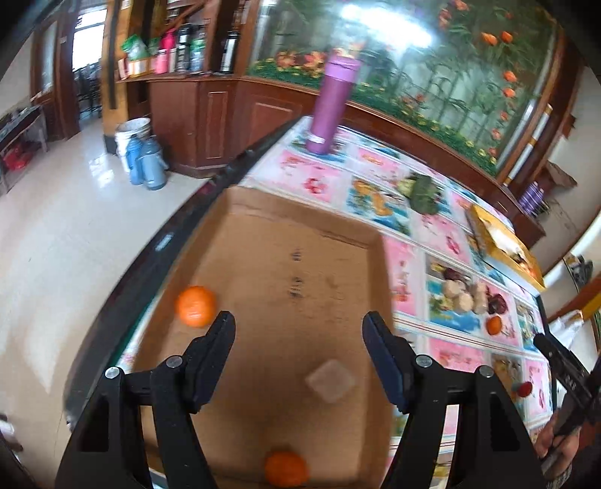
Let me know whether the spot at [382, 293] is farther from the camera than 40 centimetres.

No

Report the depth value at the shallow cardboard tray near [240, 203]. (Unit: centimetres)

The distance between the camera and the shallow cardboard tray near [240, 203] comes out to 28.9 centimetres.

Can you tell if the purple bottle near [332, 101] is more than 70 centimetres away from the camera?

No

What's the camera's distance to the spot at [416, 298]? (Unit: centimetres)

The scene depth at the spot at [416, 298] is 28.2 centimetres.

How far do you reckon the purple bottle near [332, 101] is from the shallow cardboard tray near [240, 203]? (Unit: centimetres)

Straight-line distance, the purple bottle near [332, 101] to the shallow cardboard tray near [240, 203]: 28.7 centimetres.

